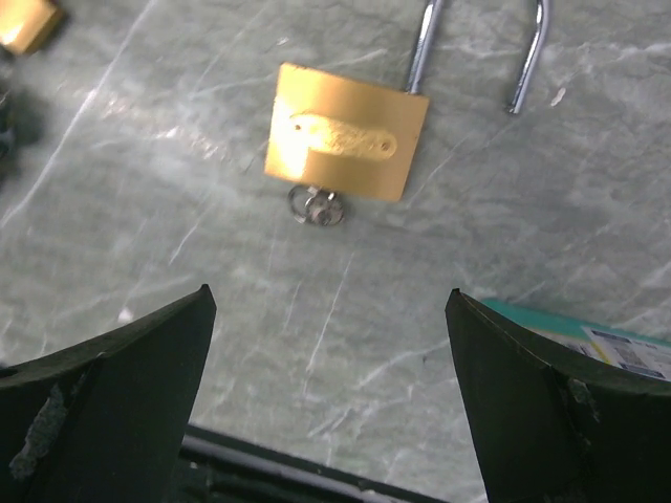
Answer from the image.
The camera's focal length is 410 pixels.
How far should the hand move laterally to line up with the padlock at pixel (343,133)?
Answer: right: 0.5 centimeters
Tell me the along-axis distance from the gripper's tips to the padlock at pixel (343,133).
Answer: 7.5 centimeters
